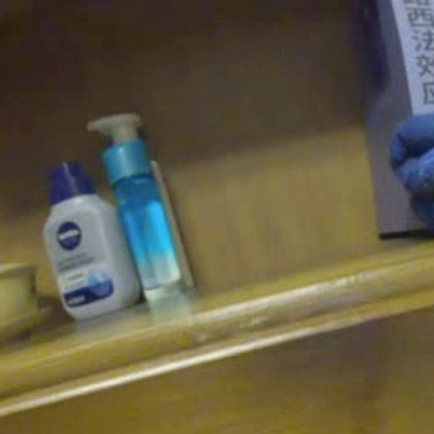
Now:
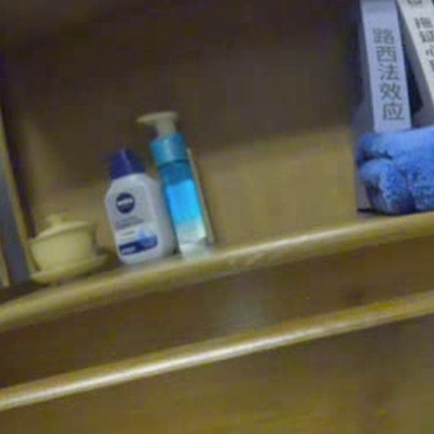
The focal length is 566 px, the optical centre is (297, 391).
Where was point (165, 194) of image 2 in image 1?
[123, 222]
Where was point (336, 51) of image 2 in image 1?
[345, 34]
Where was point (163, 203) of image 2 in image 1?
[120, 234]
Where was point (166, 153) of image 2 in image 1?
[123, 165]
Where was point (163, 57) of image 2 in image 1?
[122, 50]
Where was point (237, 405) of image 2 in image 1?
moved
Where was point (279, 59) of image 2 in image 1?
[269, 46]
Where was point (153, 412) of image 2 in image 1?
moved
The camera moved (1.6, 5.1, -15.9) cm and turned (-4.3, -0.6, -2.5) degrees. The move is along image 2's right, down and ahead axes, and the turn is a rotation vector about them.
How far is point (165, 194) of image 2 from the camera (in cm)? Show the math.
In image 1: (123, 222)
Lens distortion: too large to triangulate
Depth by eye ≈ 56.3 cm
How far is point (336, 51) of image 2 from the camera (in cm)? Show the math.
In image 1: (345, 34)
Lens distortion: too large to triangulate
Depth by eye ≈ 55.9 cm
